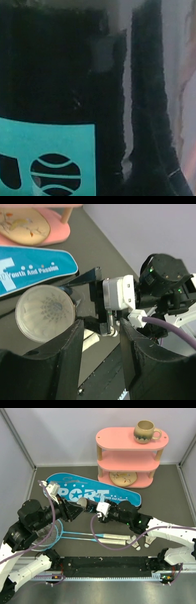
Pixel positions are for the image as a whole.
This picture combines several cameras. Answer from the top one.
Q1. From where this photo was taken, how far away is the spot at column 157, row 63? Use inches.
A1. 2.7 in

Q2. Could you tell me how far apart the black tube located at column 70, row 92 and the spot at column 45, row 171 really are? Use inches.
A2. 0.7 in

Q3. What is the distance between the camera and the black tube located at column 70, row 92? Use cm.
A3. 6.7 cm

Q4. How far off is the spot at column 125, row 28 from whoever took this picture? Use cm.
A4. 6.4 cm

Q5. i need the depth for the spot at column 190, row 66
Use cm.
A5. 7.4 cm

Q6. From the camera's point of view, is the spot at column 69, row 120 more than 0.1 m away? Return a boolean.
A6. false

